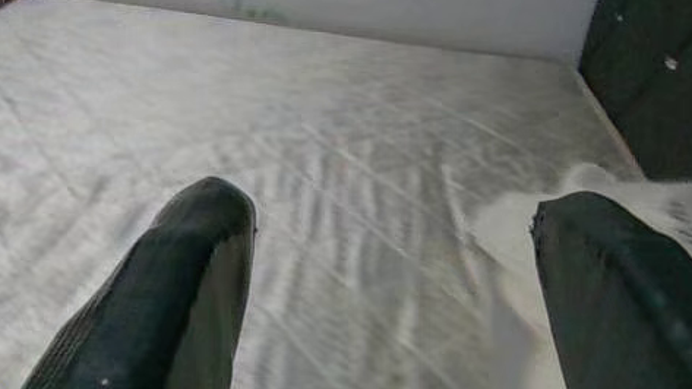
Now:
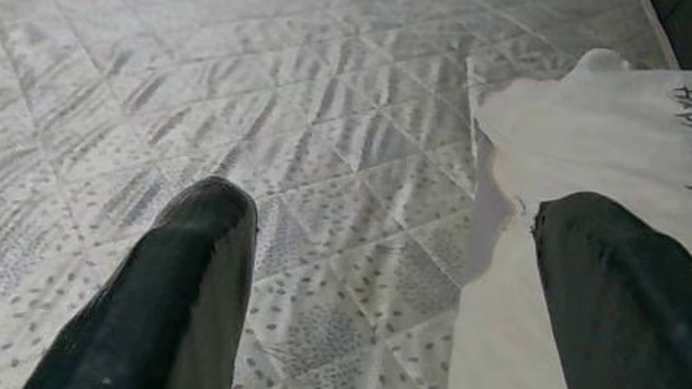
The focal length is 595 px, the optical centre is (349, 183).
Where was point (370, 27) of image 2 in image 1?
[346, 138]
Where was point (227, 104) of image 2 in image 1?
hidden
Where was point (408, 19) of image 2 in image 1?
[381, 129]
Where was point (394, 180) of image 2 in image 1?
[395, 300]
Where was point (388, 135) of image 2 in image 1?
[382, 253]
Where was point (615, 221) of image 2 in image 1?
on the gripper
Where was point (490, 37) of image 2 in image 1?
[461, 143]
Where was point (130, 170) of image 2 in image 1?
hidden
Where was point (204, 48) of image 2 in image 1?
[184, 170]
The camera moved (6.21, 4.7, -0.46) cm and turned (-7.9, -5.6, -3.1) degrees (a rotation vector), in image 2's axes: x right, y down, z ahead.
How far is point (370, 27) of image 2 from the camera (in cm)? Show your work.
In image 1: (346, 138)
Lens distortion: small
With the camera's turn undone = (346, 138) rotated by (7.9, 5.6, 3.1) degrees = (410, 55)
Disparity in x = 410 - 370 = 40 px
Pixels from centre = 410 - 349 = 61 px
Depth = (focal length * move right - pixels from centre * move ahead) / disparity = (595 * 6.21 - 61 * (-0.46)) / 40 = (3694.95 - (-28.06)) / 40 = 3723.01 / 40 = 93.1 cm
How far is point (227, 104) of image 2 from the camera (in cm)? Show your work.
In image 1: hidden, so can't triangulate
Depth by eye: about 74.6 cm
